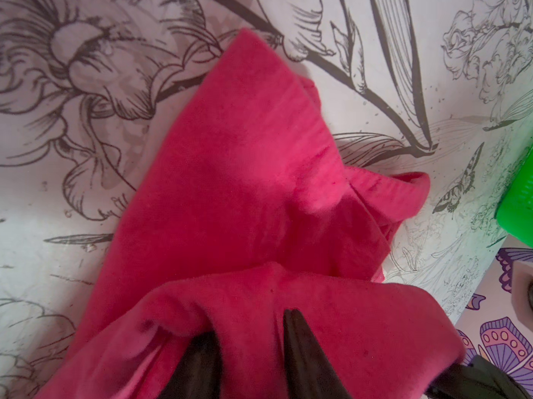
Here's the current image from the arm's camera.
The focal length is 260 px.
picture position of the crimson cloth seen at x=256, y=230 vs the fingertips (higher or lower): higher
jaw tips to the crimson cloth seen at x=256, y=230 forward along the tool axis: 0.05m
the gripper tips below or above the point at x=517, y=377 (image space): above
